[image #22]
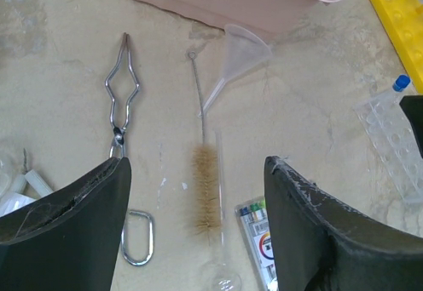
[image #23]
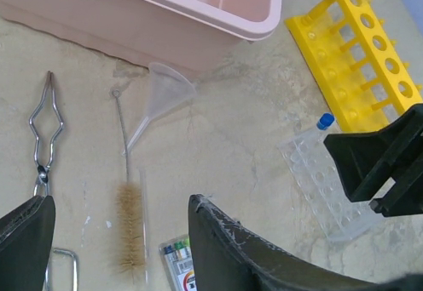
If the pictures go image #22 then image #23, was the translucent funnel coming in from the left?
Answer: No.
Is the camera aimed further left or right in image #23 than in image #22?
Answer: Right.
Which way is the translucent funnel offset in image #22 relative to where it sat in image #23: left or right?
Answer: Right.
